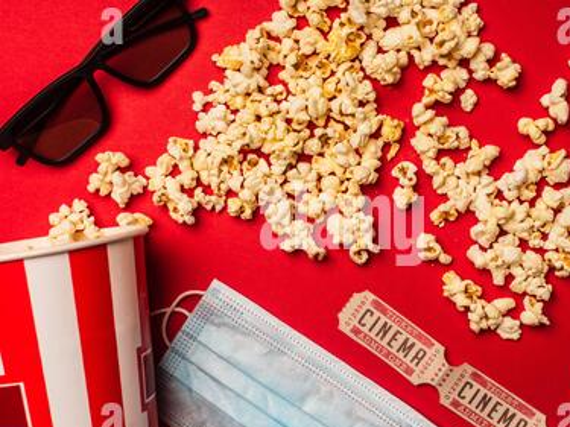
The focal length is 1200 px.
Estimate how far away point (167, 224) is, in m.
0.729
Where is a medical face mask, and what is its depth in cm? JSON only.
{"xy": [277, 391], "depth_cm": 73.2}
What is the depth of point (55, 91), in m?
0.703
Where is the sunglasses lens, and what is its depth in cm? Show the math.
Pixel: (63, 122)
Edges: (31, 152), (95, 93)
Size in pixels = √((95 - 31)² + (152 - 93)²) = 87 px
Real size ≈ 5.2 cm
Distance from the camera = focal length · real size / size in pixels = 1200 · 5.2 / 87 = 71.7 cm
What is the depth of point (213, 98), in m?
0.720
